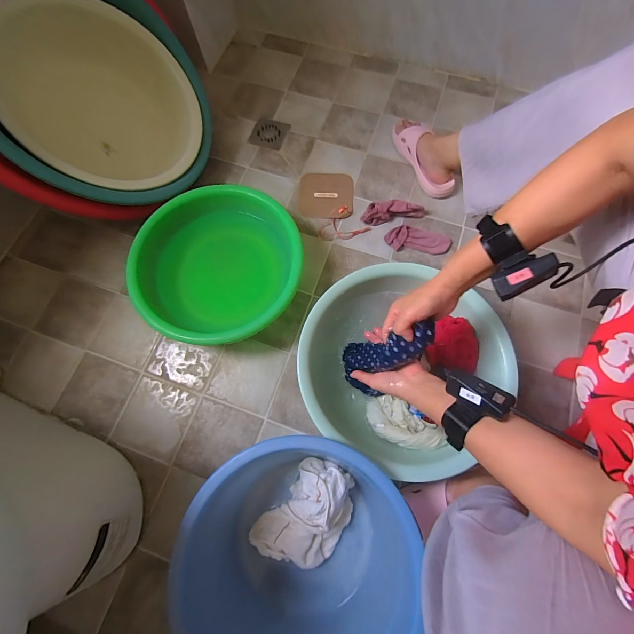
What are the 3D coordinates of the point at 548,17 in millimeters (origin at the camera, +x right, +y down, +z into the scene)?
(560, -725, 735)

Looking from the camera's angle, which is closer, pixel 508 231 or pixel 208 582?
pixel 508 231

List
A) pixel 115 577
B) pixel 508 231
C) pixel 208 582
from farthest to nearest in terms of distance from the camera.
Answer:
pixel 115 577, pixel 208 582, pixel 508 231

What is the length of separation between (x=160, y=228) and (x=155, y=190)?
0.339 ft

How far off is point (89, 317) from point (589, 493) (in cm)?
92.5

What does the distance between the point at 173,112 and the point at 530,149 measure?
824 millimetres

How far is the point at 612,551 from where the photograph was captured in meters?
0.228

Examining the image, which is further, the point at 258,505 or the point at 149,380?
the point at 149,380

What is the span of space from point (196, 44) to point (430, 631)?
52.63 inches

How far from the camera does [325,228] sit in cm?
78.4

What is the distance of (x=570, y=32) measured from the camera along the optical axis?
74.8 cm

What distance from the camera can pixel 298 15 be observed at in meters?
0.919

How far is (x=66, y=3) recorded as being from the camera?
0.612 meters

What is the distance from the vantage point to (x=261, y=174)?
846 millimetres

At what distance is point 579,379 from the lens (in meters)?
0.289

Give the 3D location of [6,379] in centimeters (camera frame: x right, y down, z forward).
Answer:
(-70.6, 14.1, 69.0)

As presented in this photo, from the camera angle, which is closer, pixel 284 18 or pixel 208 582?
pixel 208 582

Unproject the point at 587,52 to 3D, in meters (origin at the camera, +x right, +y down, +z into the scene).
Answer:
(0.683, -0.670, 0.768)

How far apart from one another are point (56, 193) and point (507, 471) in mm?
862

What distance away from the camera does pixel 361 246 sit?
30.23 inches

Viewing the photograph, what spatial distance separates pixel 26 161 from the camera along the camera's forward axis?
552 millimetres

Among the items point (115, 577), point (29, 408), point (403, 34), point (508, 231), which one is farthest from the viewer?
point (403, 34)

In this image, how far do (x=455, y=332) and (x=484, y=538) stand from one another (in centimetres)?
37.6
